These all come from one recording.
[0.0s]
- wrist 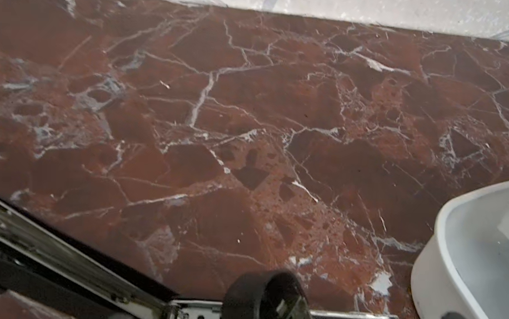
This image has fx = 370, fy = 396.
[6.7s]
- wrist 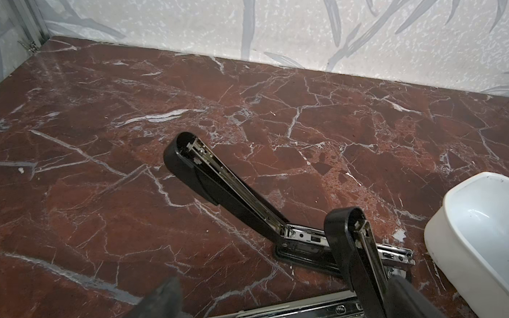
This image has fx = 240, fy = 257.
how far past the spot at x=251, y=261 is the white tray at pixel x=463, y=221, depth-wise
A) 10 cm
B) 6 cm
B
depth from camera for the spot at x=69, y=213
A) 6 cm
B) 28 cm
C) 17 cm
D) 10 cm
B
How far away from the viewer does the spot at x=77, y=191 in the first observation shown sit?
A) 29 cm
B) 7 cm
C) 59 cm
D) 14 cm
A
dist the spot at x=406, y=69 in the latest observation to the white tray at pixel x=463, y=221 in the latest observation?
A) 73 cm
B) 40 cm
B
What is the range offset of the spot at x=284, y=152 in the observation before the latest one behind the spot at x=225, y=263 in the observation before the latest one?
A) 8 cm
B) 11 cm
A
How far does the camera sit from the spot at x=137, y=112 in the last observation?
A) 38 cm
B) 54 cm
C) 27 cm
A
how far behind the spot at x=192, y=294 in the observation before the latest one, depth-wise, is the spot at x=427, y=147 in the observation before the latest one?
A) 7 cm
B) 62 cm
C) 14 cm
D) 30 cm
C
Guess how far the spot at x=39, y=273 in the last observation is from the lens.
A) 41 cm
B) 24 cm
B
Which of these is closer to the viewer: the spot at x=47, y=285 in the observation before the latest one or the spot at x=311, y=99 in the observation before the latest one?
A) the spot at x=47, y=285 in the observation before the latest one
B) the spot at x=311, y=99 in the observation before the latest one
A
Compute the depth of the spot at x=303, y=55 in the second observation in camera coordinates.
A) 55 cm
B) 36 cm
A
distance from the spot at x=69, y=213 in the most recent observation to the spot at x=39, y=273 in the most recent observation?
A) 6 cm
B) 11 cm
A
